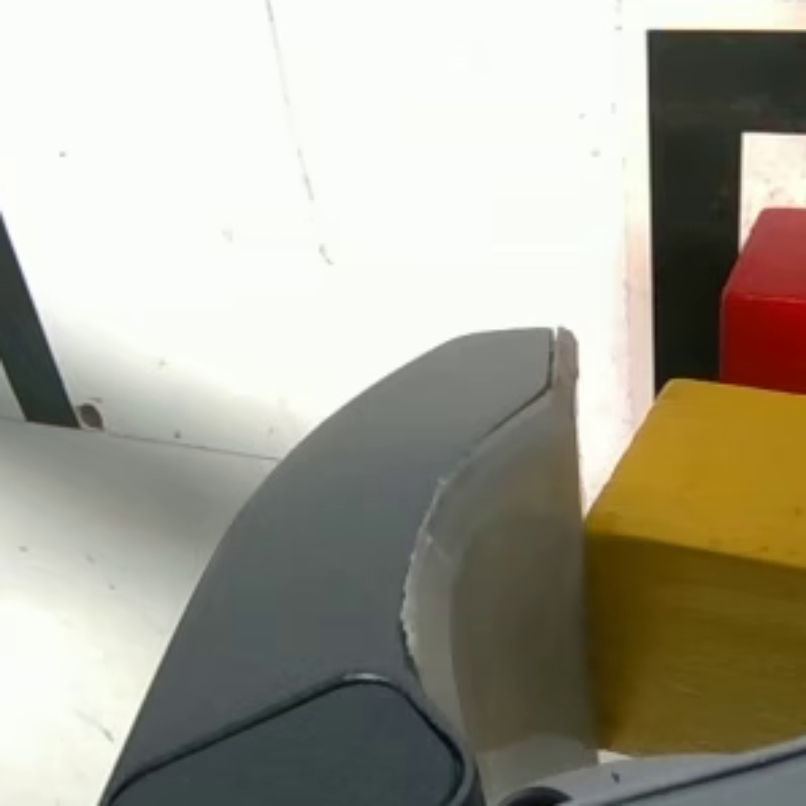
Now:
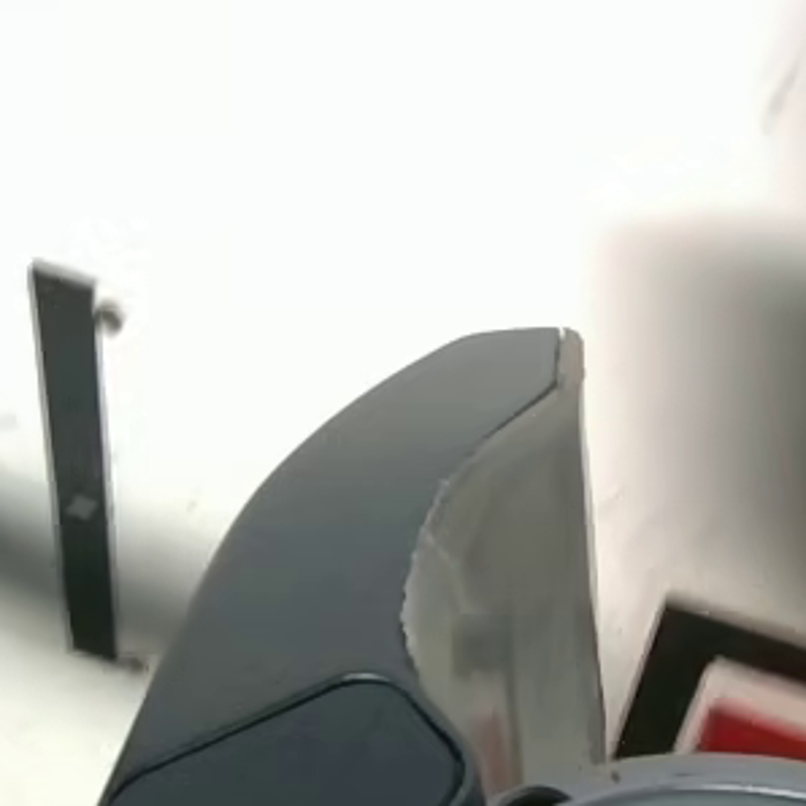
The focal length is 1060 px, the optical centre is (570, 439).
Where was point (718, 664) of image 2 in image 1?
[752, 145]
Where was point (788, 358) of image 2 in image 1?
out of view
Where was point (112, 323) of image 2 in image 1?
out of view
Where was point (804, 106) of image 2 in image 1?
out of view
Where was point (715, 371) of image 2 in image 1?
out of view
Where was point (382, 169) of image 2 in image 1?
out of view
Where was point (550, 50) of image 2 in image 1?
out of view
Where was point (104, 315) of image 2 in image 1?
out of view
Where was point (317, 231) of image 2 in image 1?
out of view
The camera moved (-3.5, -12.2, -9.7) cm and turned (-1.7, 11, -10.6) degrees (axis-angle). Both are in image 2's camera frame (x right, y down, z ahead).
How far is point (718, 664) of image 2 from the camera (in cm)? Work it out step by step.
Match in image 1: (752, 145)
Lens distortion: small
Without the rotation = (752, 145) rotated by (1.7, -11, 10.6) degrees = (602, 136)
Shift in y = 136 - 664 = -528 px
Pixels from centre = 136 - 439 = -303 px
Depth = (focal length * move down - pixels from centre * move ahead) / shift = (1060 * (-12.2) - (-303) * (-9.7)) / (-528) = (-12932 - 2939.1) / (-528) = -15871.1 / (-528) = 30.1 cm
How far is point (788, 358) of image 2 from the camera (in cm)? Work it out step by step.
Match in image 1: out of view, so can't triangulate
Estimated depth ~ 24.5 cm
